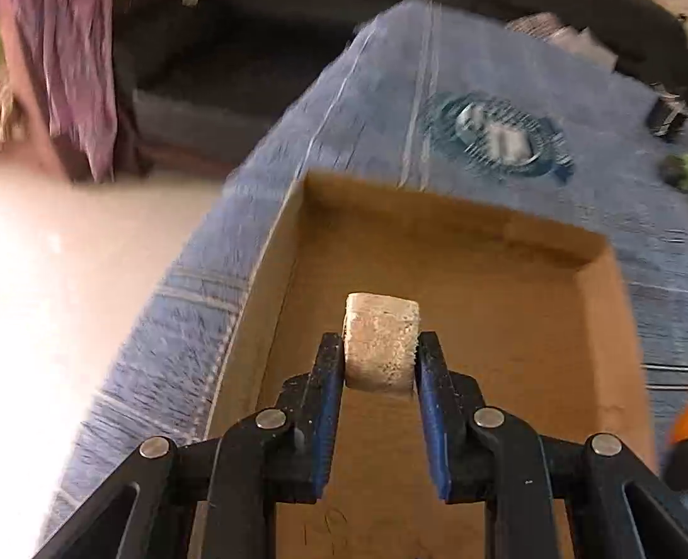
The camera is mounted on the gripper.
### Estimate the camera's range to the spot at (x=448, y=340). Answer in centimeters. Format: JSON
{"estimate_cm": 20.4}

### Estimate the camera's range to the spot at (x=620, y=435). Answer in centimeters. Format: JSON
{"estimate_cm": 16.2}

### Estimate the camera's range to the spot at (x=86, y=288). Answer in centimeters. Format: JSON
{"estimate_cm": 100.7}

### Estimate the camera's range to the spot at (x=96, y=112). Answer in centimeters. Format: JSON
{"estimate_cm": 95.9}

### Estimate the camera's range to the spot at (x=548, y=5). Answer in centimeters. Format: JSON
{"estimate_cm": 85.1}

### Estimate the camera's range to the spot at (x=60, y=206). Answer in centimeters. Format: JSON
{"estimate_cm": 115.1}

